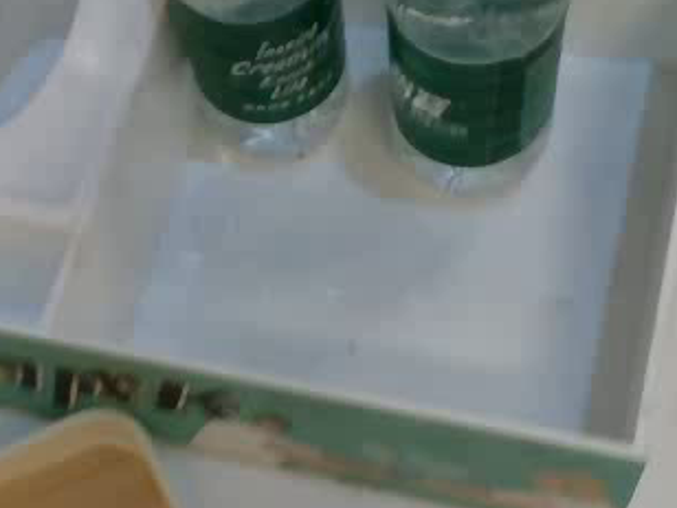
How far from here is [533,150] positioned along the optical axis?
0.51 m

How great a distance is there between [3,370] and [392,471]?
0.14 m

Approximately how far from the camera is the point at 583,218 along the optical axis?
525 mm

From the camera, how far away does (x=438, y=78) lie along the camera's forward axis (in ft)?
1.50

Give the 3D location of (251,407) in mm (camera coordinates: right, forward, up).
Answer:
(-29, 442, -52)

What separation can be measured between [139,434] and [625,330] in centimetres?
18.2

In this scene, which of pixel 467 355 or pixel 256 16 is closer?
pixel 256 16

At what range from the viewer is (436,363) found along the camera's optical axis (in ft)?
1.65

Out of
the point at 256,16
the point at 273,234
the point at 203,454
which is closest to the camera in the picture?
the point at 256,16

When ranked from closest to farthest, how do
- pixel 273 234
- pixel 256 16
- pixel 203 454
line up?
pixel 256 16 < pixel 203 454 < pixel 273 234

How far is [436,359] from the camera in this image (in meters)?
0.50

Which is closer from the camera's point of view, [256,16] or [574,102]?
[256,16]

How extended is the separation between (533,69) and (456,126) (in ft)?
0.12

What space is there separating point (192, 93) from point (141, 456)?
0.15 meters

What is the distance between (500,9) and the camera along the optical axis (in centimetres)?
42.6

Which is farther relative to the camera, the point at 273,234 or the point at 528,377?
the point at 273,234

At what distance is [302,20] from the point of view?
1.538 ft

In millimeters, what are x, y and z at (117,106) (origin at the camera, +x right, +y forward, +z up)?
(-79, 478, 53)

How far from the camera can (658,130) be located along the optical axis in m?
0.54

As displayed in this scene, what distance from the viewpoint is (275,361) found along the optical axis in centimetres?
50.8

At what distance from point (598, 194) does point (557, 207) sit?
17 mm

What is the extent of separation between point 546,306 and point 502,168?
0.06m

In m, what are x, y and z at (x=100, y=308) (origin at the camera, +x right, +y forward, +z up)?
(-0.087, 0.482, -0.020)
